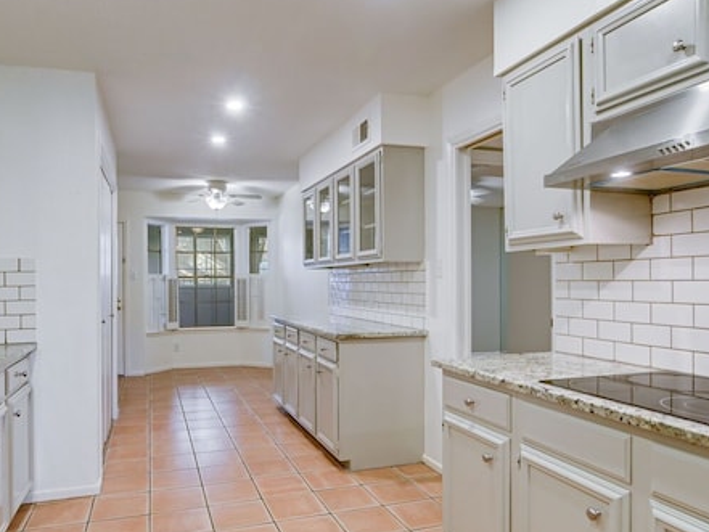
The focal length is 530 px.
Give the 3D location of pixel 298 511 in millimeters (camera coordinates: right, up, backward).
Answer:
(-310, -1343, -2805)

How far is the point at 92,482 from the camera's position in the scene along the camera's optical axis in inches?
116

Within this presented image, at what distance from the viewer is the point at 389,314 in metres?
4.10

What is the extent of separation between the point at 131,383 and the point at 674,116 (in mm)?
6248

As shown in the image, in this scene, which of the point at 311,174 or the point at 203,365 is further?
the point at 203,365

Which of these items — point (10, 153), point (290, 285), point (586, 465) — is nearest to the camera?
point (586, 465)

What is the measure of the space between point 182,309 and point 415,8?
5909mm

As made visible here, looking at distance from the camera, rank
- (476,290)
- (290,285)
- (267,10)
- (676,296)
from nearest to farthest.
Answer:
(676,296) < (267,10) < (476,290) < (290,285)

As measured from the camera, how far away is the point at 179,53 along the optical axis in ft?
9.24

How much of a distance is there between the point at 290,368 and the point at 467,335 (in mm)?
1845

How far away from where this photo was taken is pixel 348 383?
11.3 ft

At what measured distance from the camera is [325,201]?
461 centimetres

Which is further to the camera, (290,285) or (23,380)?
(290,285)

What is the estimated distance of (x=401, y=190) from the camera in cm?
360

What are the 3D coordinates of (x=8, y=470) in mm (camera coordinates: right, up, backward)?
(-1631, -964, -2329)

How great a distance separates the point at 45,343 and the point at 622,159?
116 inches

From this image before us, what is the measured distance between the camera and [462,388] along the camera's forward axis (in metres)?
2.11

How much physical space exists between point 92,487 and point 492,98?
3178 mm

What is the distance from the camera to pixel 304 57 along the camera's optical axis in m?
2.94

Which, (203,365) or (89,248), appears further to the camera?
(203,365)

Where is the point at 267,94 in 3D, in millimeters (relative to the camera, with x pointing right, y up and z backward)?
(-581, 1135, -3488)

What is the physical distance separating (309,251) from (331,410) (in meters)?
1.93

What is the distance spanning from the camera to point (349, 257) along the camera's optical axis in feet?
13.3
